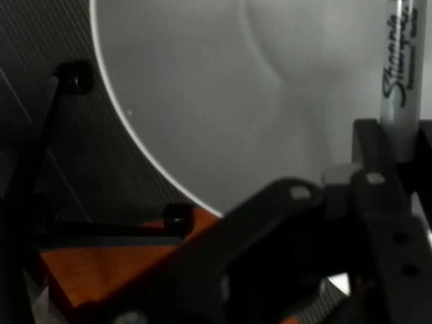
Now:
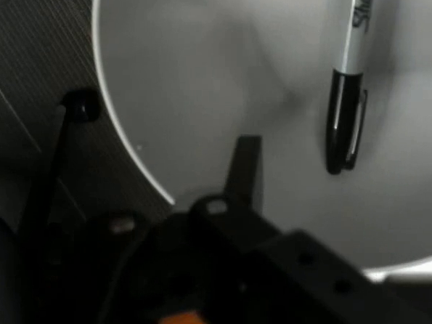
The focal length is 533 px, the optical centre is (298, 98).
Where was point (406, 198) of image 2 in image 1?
hidden
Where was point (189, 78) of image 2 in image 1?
[183, 48]
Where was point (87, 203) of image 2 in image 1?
[74, 176]
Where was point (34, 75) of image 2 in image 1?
[29, 44]
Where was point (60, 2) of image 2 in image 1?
out of view
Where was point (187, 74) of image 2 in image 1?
[181, 44]
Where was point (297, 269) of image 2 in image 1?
on the gripper
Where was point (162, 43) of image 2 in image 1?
[158, 11]
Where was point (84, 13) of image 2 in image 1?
out of view
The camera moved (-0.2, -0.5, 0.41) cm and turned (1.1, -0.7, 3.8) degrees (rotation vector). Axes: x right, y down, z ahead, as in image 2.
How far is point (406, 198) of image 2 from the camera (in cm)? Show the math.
Same point in image 1: hidden, so can't triangulate
Estimated depth ≈ 22.3 cm
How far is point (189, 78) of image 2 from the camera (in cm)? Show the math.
Same point in image 1: (183, 48)
Lens distortion: small
Corrected for the turn = (183, 48) rotated by (-1.1, 0.7, -3.8) degrees = (187, 66)
Parallax in y = 66 − 78 = -12 px
Pixels from centre = 66 − 98 = -32 px
Depth = (focal length × move down − pixels from centre × move ahead) ÷ parallax = (533 × (-0.5) − (-32) × 0.41) ÷ (-12) = (-266.5 − (-13.12)) ÷ (-12) = -253.38 ÷ (-12) = 21.1 cm
